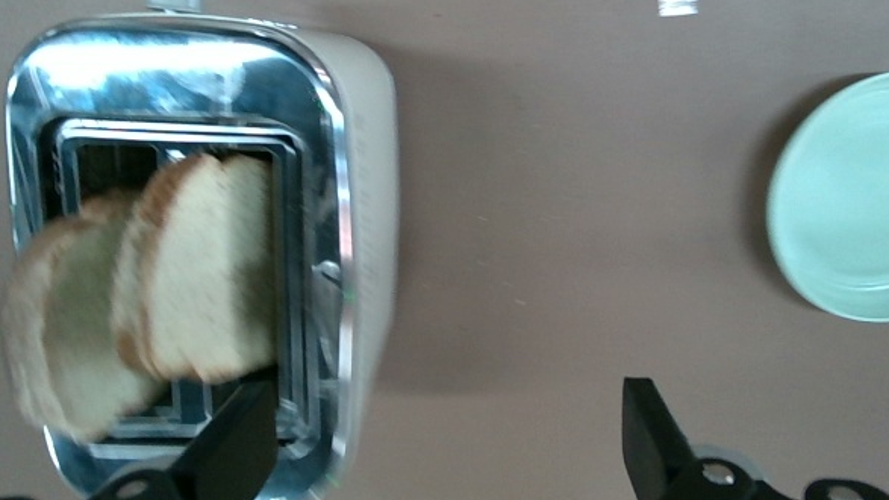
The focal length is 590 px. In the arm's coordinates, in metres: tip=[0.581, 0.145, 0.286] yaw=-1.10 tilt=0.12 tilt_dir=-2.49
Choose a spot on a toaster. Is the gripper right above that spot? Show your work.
Toaster: pixel (118, 96)
Where the gripper would land: (467, 174)
Gap right in the picture ≈ -0.147 m
Gap up in the picture ≈ 0.078 m
Picture right, in the arm's axes = (cos(yaw), sin(yaw)) = (cos(-1.10), sin(-1.10)) = (0.454, -0.891)
Picture up, in the arm's axes = (-sin(yaw), cos(yaw)) = (0.891, 0.454)
Move = gap right * picture right + gap up * picture up = -0.147 * (0.454, -0.891) + 0.078 * (0.891, 0.454) = (0.003, 0.166) m
Target = tip + move = (0.581, 0.145) + (0.003, 0.166) = (0.584, 0.311) m
Distance to move = sqrt(0.003^2 + 0.166^2) = 0.166 m
Lined up (within 0.02 m)? 0.166 >= 0.02, so no
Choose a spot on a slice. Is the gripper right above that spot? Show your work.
Slice: pixel (193, 317)
Where the gripper would land: (467, 174)
Gap right in the picture ≈ -0.114 m
Gap up in the picture ≈ -0.015 m
Picture right, in the arm's axes = (cos(yaw), sin(yaw)) = (cos(-1.10), sin(-1.10)) = (0.454, -0.891)
Picture up, in the arm's axes = (-sin(yaw), cos(yaw)) = (0.891, 0.454)
Move = gap right * picture right + gap up * picture up = -0.114 * (0.454, -0.891) + (-0.015) * (0.891, 0.454) = (-0.065, 0.095) m
Target = tip + move = (0.581, 0.145) + (-0.065, 0.095) = (0.516, 0.240) m
Distance to move = sqrt((-0.065)^2 + 0.095^2) = 0.115 m
Lined up (within 0.02 m)? 0.115 >= 0.02, so no
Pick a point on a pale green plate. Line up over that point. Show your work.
Pale green plate: pixel (870, 187)
Where the gripper would land: (467, 174)
Gap right in the picture ≈ 0.316 m
Gap up in the picture ≈ -0.017 m
Picture right, in the arm's axes = (cos(yaw), sin(yaw)) = (cos(-1.10), sin(-1.10)) = (0.454, -0.891)
Picture up, in the arm's axes = (-sin(yaw), cos(yaw)) = (0.891, 0.454)
Move = gap right * picture right + gap up * picture up = 0.316 * (0.454, -0.891) + (-0.017) * (0.891, 0.454) = (0.128, -0.289) m
Target = tip + move = (0.581, 0.145) + (0.128, -0.289) = (0.709, -0.144) m
Distance to move = sqrt(0.128^2 + (-0.289)^2) = 0.316 m
Lined up before moving (within 0.02 m)? 0.316 >= 0.02, so no
